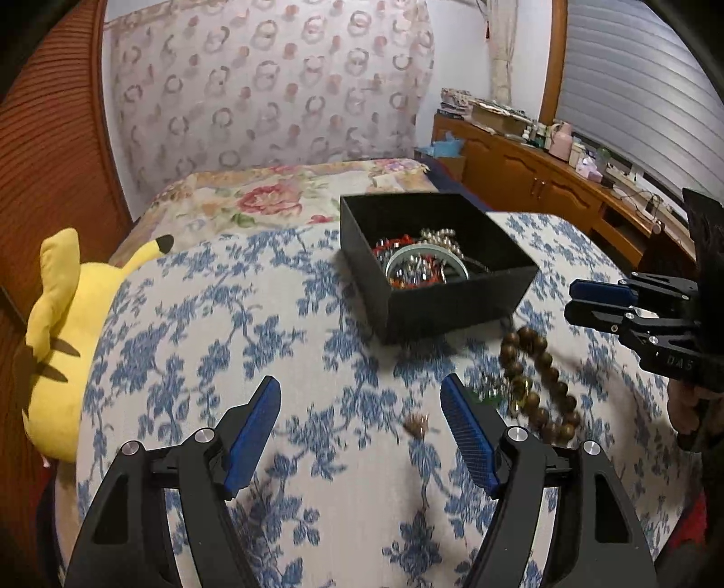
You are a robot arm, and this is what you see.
**Range to the green trinket at pixel (491, 389)? Reply in plain English.**
Roughly 17.1 cm from the viewpoint.

**Is the flowered bedspread at pixel (281, 199) more remote from the camera than the black box at pixel (453, 308)?**
yes

**distance camera the spot at (445, 130)
Reply in plain English.**
Somewhere near 176.7 cm.

**How far is the flowered bedspread at pixel (281, 199) away from the spot at (445, 130)? Reply in plain English.**
Roughly 157.4 cm.

**Which of the wooden sideboard at pixel (543, 181) and the small brown charm at pixel (416, 425) is at the front, depth-wise? Reply in plain English.**
The small brown charm sits closer.

**whether the spot at (391, 150) is farther from the viewer than the spot at (231, 218)**
yes

**How far back from the lens is the spot at (327, 323)? Reply in plain English.**
Approximately 20.8 cm.

**Could you estimate how far the spot at (405, 86) is from the camera? Reply in plain English.**
Around 155.5 cm.

